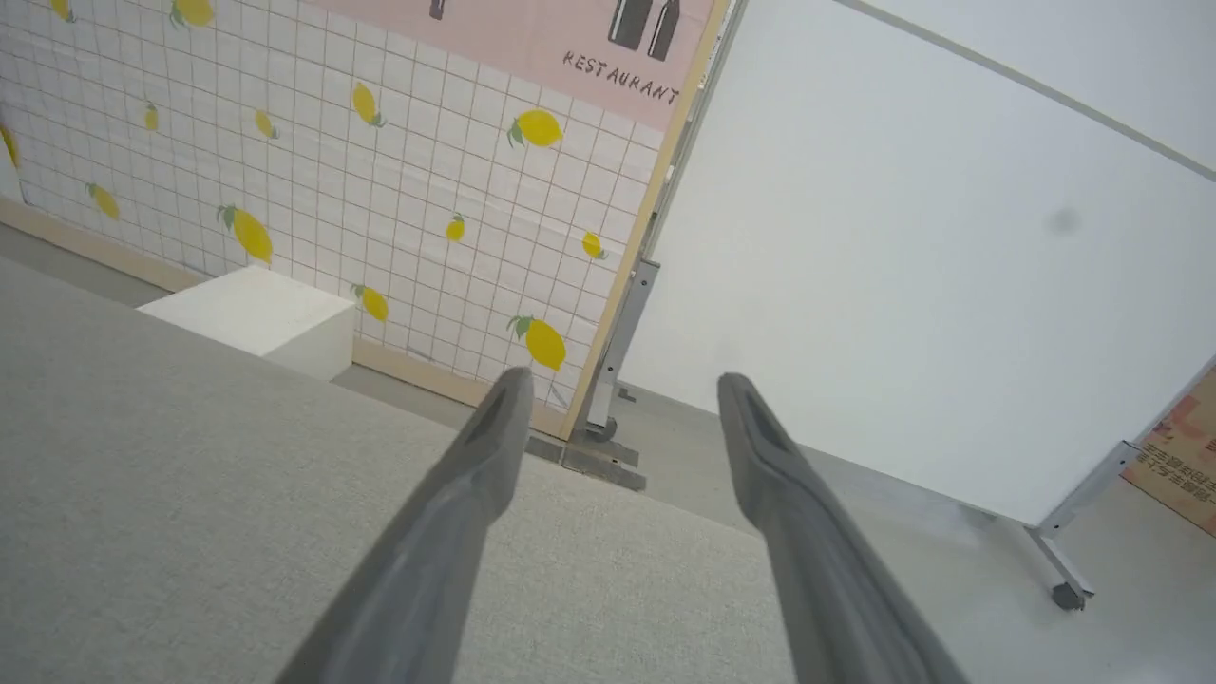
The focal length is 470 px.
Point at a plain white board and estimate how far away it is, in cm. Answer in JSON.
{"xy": [902, 286], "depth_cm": 90.8}
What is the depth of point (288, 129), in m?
0.76
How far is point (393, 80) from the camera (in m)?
0.71
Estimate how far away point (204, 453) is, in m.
0.29
